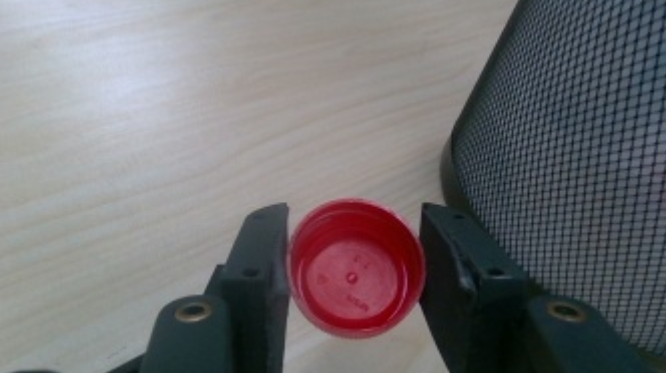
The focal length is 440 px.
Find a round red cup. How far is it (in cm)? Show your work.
Pixel: (356, 261)
Opposite edges: (356, 199), (356, 337)
Size in pixels = 337 - 199 = 138 px
True size ≈ 3.0 cm
Depth = focal length · true size / size in pixels = 440 · 3.0 / 138 = 9.6 cm
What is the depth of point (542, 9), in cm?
17.5
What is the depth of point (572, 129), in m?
0.166
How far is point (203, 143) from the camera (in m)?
0.224
